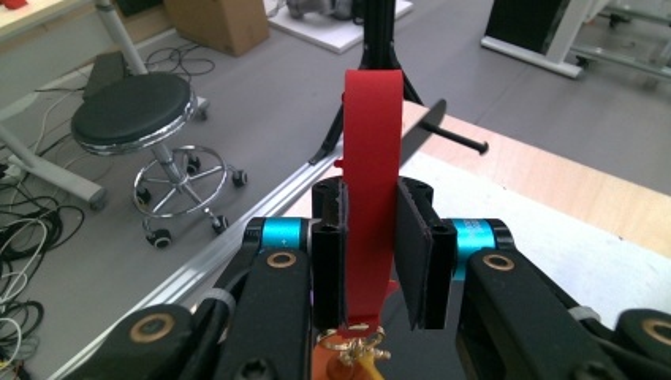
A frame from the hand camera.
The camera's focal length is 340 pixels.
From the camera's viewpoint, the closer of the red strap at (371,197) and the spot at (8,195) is the red strap at (371,197).
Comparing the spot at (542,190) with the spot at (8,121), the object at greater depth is the spot at (8,121).
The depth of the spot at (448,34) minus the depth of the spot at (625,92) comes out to 42 cm.
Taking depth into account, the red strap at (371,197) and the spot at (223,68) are 196 cm apart.
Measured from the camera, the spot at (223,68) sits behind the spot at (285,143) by 40 cm.
